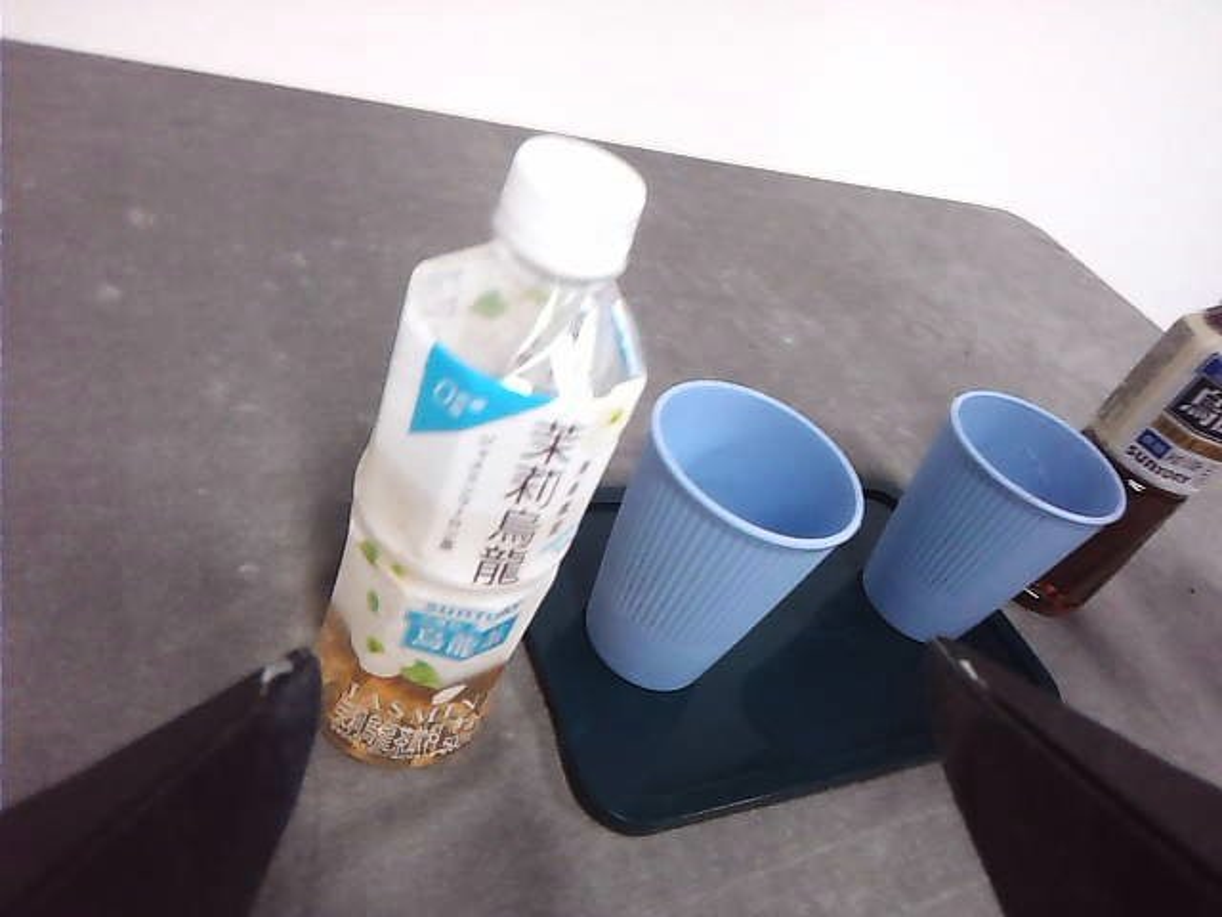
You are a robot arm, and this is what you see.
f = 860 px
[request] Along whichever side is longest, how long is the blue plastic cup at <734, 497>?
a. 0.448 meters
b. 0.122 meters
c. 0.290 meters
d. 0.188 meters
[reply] b. 0.122 meters
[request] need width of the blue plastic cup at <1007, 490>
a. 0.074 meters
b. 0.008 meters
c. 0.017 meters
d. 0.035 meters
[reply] a. 0.074 meters
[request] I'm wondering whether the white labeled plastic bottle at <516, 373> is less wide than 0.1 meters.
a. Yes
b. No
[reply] a. Yes
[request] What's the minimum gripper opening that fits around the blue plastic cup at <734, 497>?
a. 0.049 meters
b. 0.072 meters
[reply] b. 0.072 meters
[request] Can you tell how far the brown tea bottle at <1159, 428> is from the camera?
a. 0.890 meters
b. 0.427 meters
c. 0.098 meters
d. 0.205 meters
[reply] b. 0.427 meters
